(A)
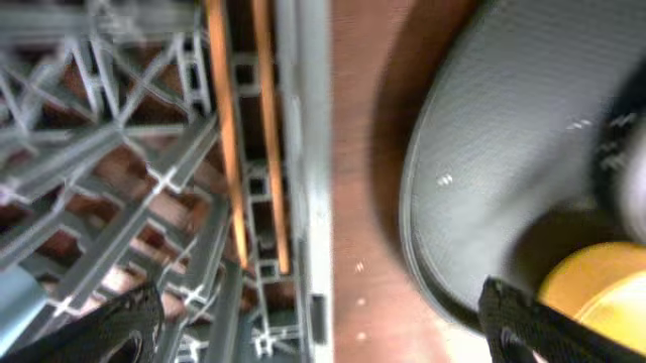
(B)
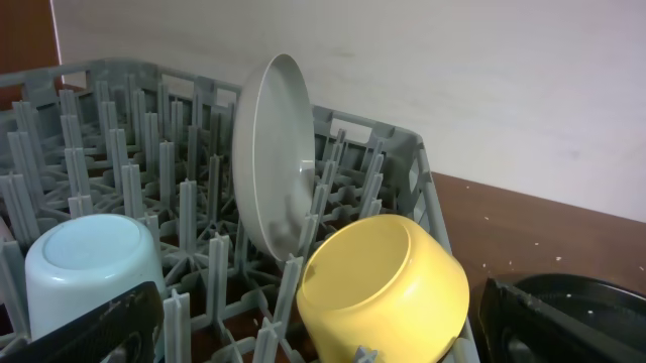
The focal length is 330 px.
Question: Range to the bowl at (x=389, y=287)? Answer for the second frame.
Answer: 0.182 m

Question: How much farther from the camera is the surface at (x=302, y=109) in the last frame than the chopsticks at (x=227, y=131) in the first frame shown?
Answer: 0.173 m

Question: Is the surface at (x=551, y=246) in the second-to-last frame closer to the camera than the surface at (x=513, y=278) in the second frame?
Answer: yep

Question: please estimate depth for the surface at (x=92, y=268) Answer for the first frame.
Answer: 0.151 m

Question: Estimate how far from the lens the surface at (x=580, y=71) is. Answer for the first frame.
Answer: 0.210 m

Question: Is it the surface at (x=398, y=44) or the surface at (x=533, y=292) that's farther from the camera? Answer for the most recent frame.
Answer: the surface at (x=398, y=44)

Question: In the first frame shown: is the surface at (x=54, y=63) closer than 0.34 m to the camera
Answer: yep

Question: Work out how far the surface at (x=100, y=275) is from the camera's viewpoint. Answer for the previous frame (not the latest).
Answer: 0.154 m

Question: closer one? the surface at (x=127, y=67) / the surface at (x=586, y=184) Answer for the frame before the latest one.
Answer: the surface at (x=127, y=67)

